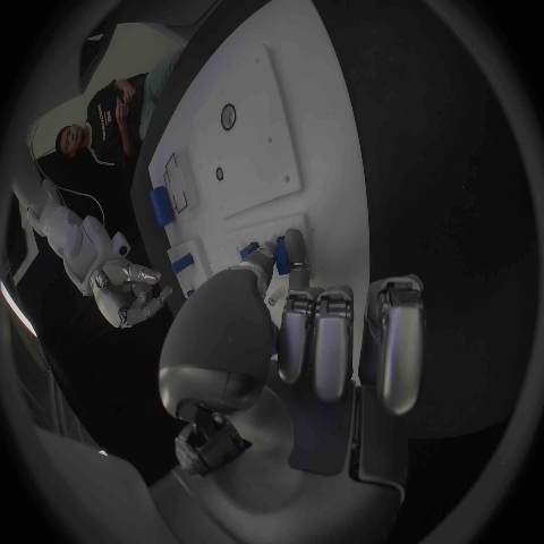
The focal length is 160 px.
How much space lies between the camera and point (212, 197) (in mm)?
180

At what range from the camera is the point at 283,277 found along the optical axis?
166 millimetres

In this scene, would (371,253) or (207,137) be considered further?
(207,137)

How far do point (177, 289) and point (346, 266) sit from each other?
1.507 feet

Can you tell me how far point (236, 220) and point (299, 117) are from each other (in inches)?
4.40

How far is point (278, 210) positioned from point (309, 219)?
32 millimetres

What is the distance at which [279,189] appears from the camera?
0.124m

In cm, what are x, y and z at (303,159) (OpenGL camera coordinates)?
(2.4, 7.5, -11.2)

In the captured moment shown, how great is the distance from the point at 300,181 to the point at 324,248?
0.052m

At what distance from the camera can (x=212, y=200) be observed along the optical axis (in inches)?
7.15

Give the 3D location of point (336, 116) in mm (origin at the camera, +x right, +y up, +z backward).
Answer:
(46, 93, -85)

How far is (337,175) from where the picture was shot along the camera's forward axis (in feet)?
0.341

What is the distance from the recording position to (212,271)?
242 millimetres

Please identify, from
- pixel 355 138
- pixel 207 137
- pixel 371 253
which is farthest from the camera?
pixel 207 137

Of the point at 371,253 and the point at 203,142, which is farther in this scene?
the point at 203,142

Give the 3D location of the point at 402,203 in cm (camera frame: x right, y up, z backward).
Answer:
(9.9, 4.3, -8.9)

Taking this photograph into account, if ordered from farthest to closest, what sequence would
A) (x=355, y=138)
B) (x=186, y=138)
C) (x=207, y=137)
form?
(x=186, y=138) → (x=207, y=137) → (x=355, y=138)

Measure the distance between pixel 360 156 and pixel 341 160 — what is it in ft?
0.049

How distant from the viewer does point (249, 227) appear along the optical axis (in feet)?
0.516

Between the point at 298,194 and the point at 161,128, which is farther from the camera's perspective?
the point at 161,128

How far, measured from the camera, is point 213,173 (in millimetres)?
153

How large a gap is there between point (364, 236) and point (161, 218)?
1.017 feet

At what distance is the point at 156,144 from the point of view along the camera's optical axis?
0.710 ft
